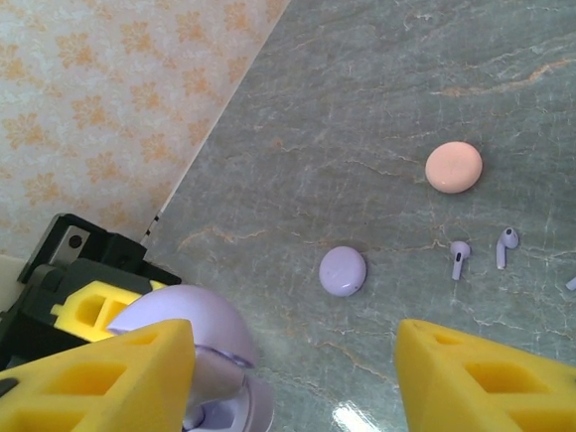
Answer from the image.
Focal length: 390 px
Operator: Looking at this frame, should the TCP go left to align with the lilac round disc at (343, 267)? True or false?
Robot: False.
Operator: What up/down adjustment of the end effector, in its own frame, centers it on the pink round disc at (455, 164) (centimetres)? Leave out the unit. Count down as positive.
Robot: 5.8
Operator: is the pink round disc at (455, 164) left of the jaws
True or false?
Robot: False.
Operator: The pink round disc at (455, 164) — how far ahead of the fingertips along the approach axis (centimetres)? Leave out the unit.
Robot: 25.4
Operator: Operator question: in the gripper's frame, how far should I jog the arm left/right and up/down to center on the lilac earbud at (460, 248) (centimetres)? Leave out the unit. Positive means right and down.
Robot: (14.0, 11.3)
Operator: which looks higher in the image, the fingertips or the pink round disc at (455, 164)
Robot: The pink round disc at (455, 164).
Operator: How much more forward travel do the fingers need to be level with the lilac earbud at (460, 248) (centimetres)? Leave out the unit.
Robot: 20.1
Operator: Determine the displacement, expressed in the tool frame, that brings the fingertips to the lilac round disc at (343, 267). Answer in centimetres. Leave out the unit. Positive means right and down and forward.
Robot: (4.8, 16.1, 23.9)
